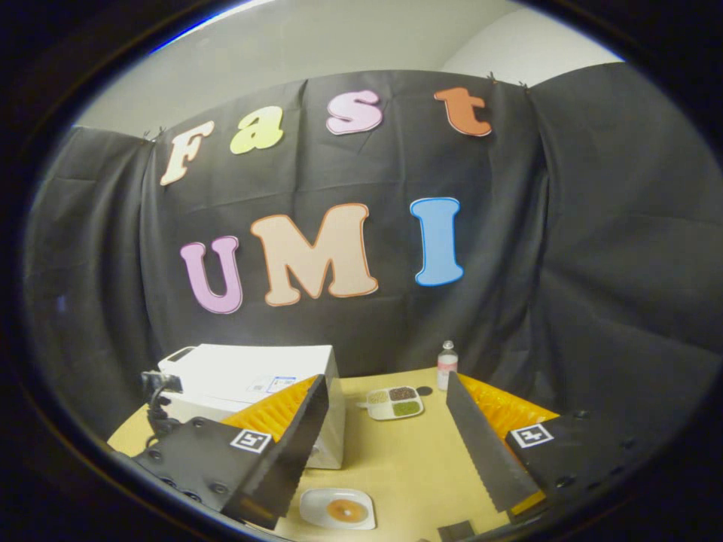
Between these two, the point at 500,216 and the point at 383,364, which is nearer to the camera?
the point at 500,216

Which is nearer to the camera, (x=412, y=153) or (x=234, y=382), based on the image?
(x=234, y=382)

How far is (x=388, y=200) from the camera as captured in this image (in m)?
0.69

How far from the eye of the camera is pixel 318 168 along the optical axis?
677 millimetres

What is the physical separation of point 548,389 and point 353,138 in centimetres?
123.0

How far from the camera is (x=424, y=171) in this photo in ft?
2.20

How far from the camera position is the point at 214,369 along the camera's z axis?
1.412 ft

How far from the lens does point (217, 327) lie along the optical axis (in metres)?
0.73

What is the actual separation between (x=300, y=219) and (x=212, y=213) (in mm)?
337

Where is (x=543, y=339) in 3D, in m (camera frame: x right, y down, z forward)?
(0.650, 0.281, 0.650)

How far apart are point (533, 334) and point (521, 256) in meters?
0.34

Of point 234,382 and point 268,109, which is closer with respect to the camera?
point 234,382

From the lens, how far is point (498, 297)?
2.372 feet

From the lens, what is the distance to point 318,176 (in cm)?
68.0

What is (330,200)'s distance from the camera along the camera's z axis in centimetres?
68.7

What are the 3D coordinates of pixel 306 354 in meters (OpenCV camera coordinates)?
(-0.128, 0.216, 0.510)

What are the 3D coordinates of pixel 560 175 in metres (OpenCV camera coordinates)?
(0.677, -0.389, 0.554)

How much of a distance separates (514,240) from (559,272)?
206mm

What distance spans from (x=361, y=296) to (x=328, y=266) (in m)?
0.14

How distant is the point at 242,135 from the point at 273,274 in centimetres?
59.4

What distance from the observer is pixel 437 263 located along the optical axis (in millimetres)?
709
